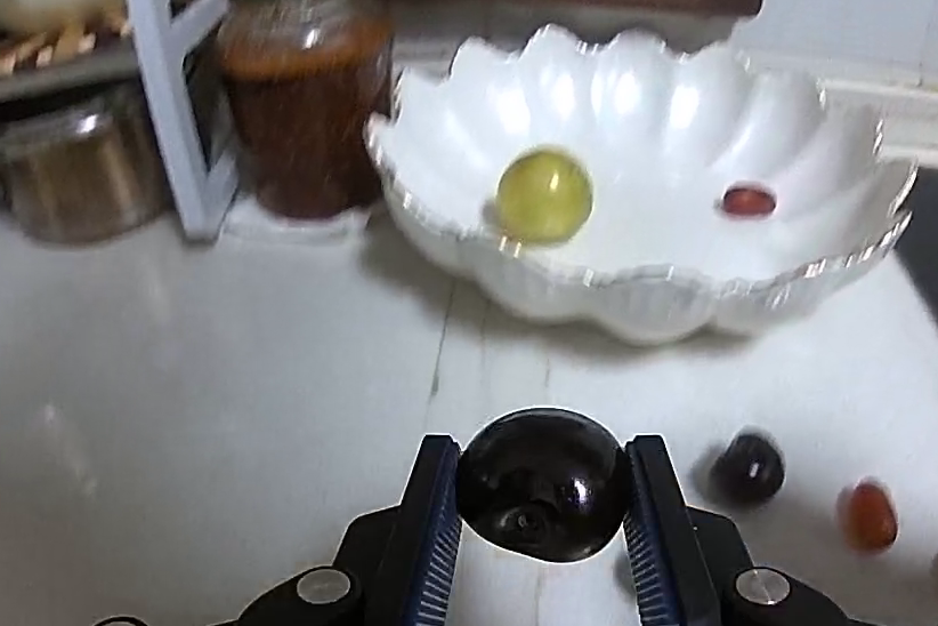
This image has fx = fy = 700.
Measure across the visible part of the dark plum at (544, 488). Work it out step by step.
Actual span ≈ 2.6 cm
Endpoints: (544, 409), (544, 561)
Span in pixels = 561 − 409 = 152 px
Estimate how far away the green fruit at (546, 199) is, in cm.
35.4
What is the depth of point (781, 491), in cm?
25.3
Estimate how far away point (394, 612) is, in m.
0.072
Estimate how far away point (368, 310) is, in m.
0.339
